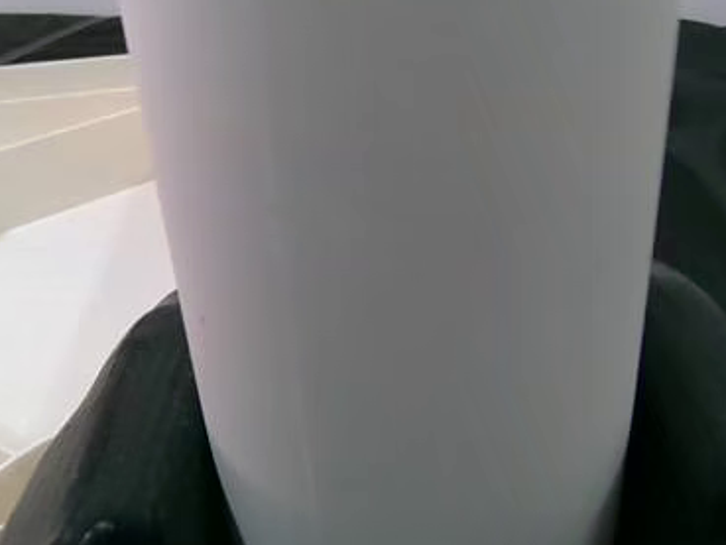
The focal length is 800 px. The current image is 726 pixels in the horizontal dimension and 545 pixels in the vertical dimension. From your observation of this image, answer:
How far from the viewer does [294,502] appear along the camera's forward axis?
6.0cm

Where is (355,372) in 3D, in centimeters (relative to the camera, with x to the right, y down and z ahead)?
(-0.1, 0.7, 5.4)

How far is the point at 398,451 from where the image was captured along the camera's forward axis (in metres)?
0.06

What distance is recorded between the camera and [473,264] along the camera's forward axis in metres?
0.05

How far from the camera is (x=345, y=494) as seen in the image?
5.8 centimetres

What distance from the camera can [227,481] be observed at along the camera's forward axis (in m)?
0.07

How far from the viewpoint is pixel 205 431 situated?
0.214 ft

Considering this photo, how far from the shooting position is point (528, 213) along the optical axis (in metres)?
0.05

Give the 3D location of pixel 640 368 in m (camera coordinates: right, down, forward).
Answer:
(0.023, 0.008, 0.066)

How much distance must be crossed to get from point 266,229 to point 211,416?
0.058ft

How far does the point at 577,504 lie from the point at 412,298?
0.02 m

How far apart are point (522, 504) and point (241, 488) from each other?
21 mm

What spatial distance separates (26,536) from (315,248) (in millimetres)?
31

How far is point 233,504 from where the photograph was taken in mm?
66

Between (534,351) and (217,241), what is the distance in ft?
0.07

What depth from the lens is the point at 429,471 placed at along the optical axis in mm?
57

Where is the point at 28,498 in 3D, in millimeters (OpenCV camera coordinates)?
(-26, 18, 62)
